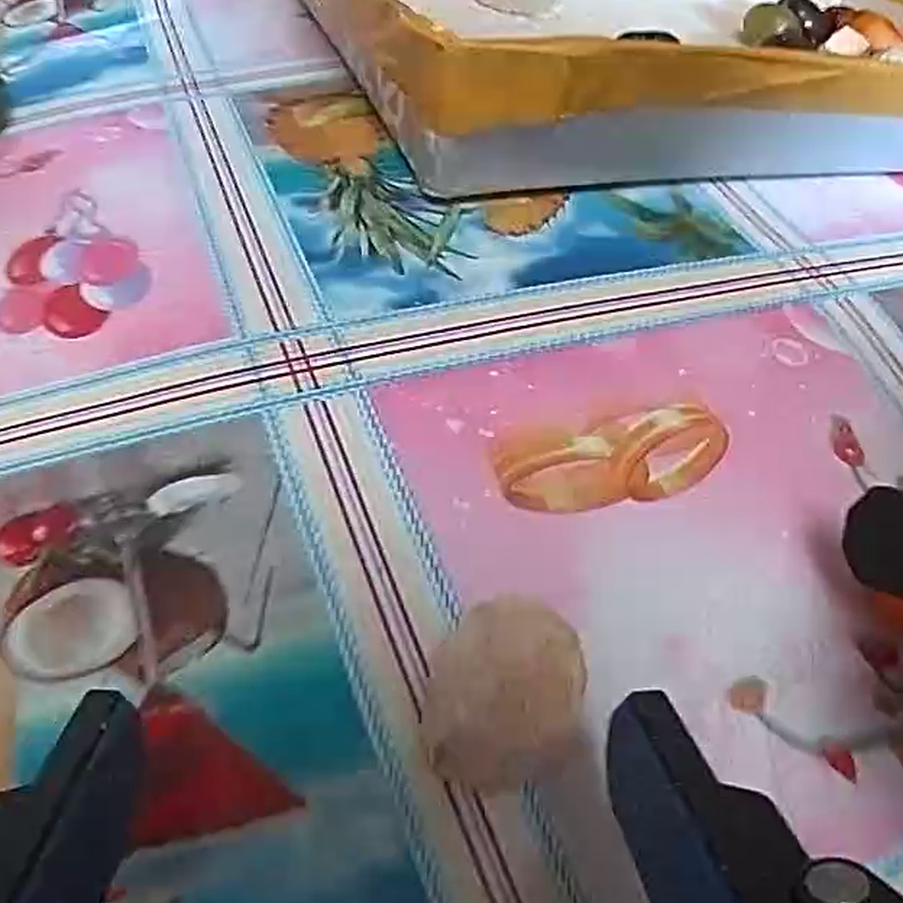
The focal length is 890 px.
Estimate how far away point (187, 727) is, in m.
0.140
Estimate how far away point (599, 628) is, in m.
0.154
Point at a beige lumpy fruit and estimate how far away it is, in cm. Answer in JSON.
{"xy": [505, 685], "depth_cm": 12.4}
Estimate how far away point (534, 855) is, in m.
0.128
